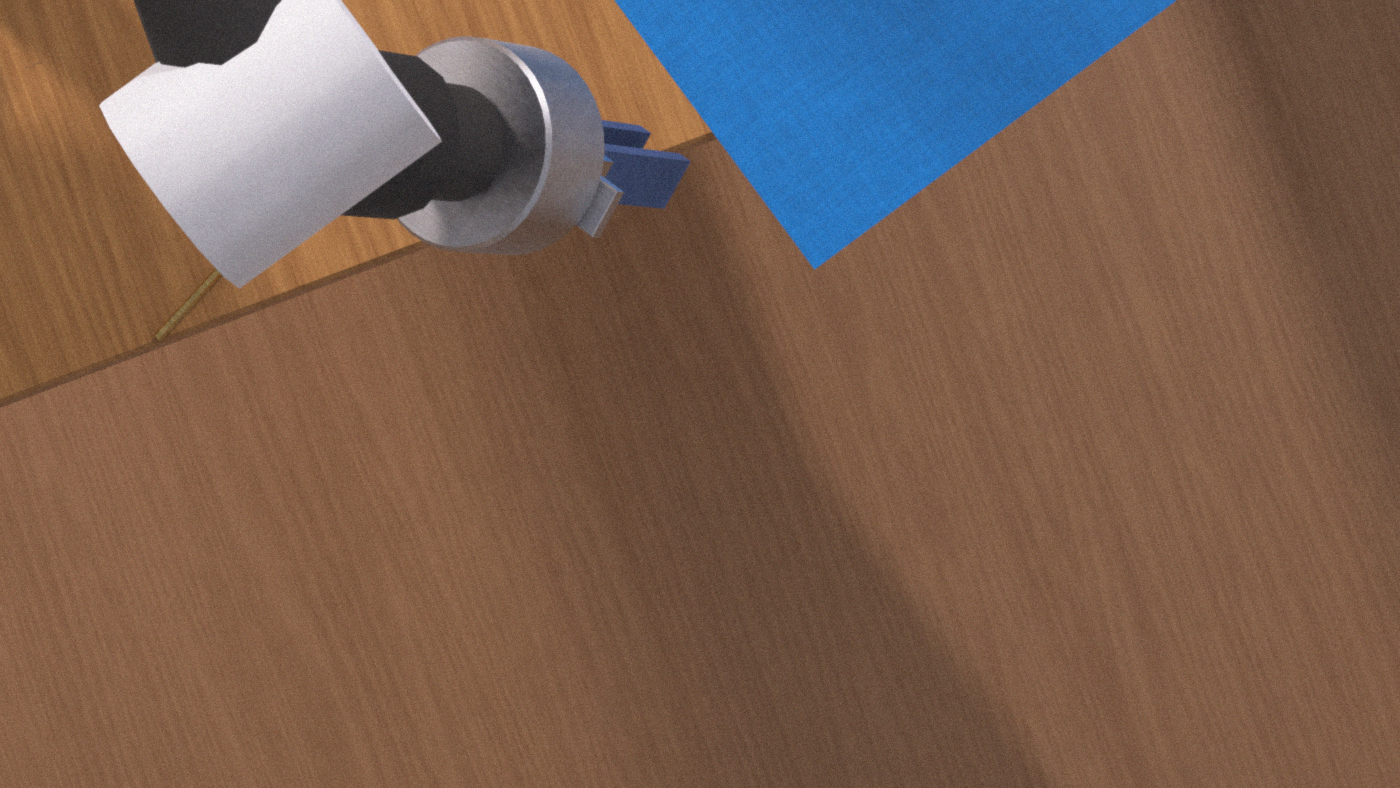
| farthest of point (765,648) and point (518,36) | point (765,648) |
| depth of point (642,216) (metres) | 2.08 |
| lens-to-point (214,206) distance (metres) | 0.97 |
| more distant: point (631,164) or point (229,716) | point (229,716) |
| point (190,511) z distance from camera (metres) | 2.08 |
| measured distance point (642,216) to point (229,716) (metres) | 0.46 |
| d(point (518,36), point (214,206)) (metres) | 0.40 |
| line length point (631,164) to point (765,648) (metres) | 0.95 |
